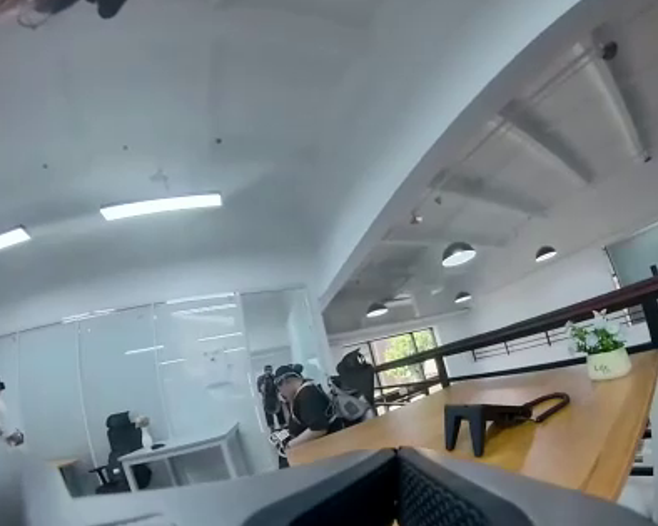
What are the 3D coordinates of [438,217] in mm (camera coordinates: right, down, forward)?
(2110, -966, 4791)

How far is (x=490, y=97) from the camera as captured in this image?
1138 mm

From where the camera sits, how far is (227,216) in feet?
12.349

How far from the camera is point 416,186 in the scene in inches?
72.38

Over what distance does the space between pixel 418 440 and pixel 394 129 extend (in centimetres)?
205.8

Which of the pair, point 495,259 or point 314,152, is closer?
point 314,152

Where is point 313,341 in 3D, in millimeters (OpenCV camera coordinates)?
(-248, 1074, 3477)

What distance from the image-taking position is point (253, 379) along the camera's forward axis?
3064 millimetres

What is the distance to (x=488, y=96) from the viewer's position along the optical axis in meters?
1.128

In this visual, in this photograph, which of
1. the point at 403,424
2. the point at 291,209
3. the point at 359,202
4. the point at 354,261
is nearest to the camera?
the point at 403,424

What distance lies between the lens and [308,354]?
3.458 meters

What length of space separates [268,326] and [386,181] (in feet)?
8.257

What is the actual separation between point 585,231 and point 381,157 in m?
5.381

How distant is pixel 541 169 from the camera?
3656mm

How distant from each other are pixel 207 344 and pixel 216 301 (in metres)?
0.579

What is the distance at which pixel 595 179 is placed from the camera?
3.671 meters

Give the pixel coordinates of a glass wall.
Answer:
[177, 351]

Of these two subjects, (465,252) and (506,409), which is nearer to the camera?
(506,409)
